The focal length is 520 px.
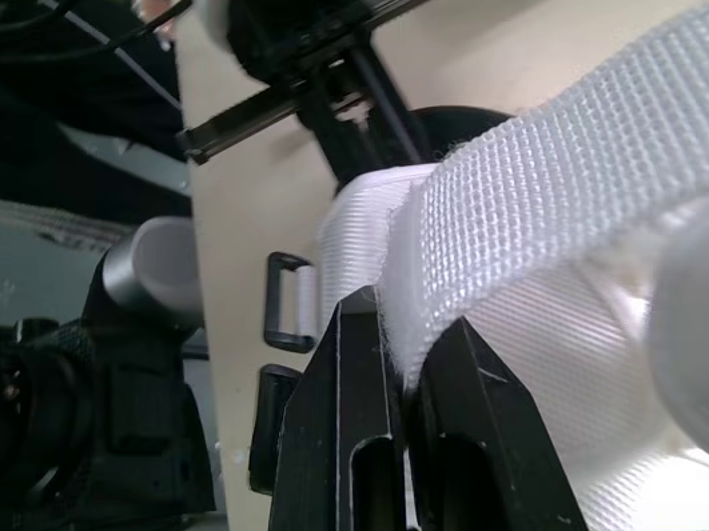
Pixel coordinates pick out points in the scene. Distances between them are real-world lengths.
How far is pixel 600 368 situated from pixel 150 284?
1.063ft

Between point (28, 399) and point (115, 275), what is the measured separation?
0.121 meters

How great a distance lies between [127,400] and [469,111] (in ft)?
0.877

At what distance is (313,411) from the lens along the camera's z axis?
0.210 ft

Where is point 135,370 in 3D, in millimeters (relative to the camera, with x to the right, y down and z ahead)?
(-144, 69, 342)

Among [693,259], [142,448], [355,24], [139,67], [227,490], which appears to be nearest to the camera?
[693,259]

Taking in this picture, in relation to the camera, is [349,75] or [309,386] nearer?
[309,386]

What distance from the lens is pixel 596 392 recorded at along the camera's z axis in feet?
0.389

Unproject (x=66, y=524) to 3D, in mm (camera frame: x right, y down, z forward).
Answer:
(-161, 145, 290)

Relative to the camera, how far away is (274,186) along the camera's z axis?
0.238m

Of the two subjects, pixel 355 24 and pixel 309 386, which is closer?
pixel 309 386

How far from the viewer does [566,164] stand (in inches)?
2.47

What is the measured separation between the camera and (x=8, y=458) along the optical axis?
0.878ft

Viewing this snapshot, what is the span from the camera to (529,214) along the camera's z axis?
6.3 cm

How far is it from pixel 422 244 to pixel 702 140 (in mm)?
35

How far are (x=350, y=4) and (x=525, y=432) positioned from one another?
138 millimetres

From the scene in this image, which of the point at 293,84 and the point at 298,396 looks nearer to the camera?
the point at 298,396

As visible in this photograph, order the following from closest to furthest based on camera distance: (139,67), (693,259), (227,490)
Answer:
(693,259) → (227,490) → (139,67)

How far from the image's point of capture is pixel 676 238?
0.120m

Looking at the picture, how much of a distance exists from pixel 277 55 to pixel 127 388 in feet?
0.827

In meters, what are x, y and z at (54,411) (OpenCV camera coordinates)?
(-0.166, 0.081, 0.286)

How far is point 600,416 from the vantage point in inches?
4.60

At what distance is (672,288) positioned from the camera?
119 millimetres
